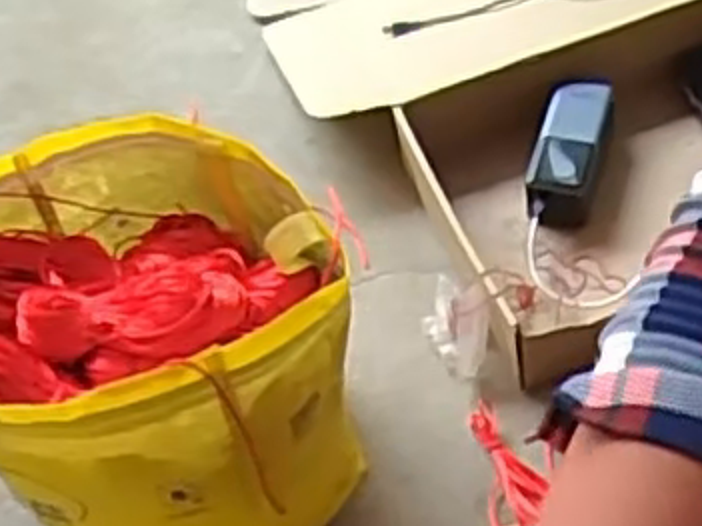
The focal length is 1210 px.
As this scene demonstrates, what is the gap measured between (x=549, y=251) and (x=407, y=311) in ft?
0.413

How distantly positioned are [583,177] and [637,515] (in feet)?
2.156

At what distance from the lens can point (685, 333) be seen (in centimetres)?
36.7

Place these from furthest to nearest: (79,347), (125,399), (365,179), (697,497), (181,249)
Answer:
(365,179) > (181,249) > (79,347) > (125,399) > (697,497)

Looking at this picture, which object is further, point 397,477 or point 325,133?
point 325,133

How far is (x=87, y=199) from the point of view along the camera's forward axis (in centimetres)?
83.9

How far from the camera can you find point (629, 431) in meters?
0.349

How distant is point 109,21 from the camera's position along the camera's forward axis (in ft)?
4.013

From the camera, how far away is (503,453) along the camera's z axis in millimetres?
883

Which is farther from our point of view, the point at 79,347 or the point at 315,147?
the point at 315,147

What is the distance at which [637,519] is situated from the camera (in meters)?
0.334

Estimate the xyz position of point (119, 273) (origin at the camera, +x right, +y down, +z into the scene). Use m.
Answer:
(-0.148, 0.006, 0.789)

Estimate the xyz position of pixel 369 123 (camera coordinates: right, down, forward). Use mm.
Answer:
(16, -118, 1018)

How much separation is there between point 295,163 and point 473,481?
0.359 metres

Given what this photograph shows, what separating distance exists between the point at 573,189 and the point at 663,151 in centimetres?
12.2

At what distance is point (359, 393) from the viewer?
0.929 m

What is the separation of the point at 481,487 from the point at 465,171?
10.97 inches

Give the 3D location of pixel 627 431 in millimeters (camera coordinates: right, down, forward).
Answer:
(81, 49, 349)

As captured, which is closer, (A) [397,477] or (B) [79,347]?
(B) [79,347]

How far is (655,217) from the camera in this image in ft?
3.255

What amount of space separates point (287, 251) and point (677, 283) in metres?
0.392

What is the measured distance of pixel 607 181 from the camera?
1.010m

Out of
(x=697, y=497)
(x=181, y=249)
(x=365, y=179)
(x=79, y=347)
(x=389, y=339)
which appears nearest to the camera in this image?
(x=697, y=497)
